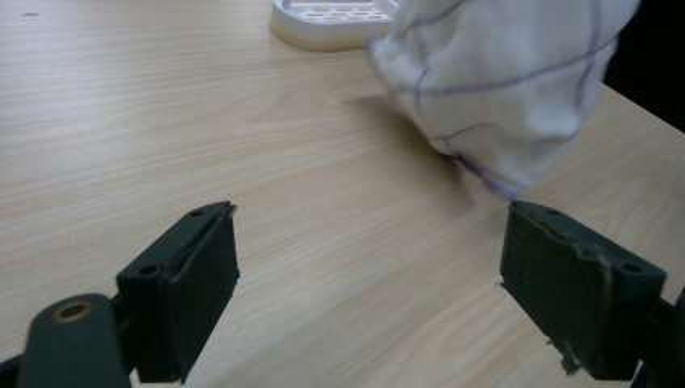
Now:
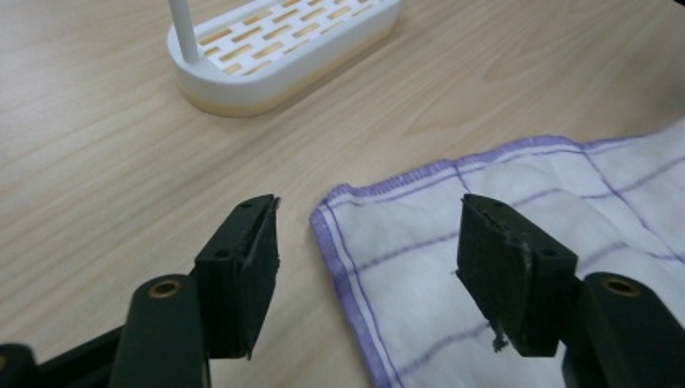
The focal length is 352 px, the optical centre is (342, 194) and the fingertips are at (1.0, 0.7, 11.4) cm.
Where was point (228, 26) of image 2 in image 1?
[305, 9]
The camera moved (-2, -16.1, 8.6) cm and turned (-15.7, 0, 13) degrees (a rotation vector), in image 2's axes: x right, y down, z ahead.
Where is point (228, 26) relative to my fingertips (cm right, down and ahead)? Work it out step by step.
Same point in image 1: (305, 9)
Lens distortion: small
Corrected for the turn = (305, 9) rotated by (15.7, 0, -13) degrees = (235, -121)
Disparity in y = -121 - 26 = -147 px
Pixels from centre = -121 - 194 = -315 px
Depth = (focal length × move down - pixels from centre × move ahead) / disparity = (352 × (-16.1) - (-315) × 8.6) / (-147) = (-5667.2 - (-2709)) / (-147) = -2958.2 / (-147) = 20.1 cm
Right of the camera = (x - centre x) × depth / focal length = (228 - 342) × 20.1 / 352 = -6.5 cm
Down from the camera = (y - centre y) × depth / focal length = (26 - 194) × 20.1 / 352 = -9.6 cm
From the fingertips = (right, down, depth) - fingertips = (-6.5, -9.6, 20.1) - (1.0, 0.7, 11.4) = (-7.5, -10.3, 8.7) cm
Between the fingers? no
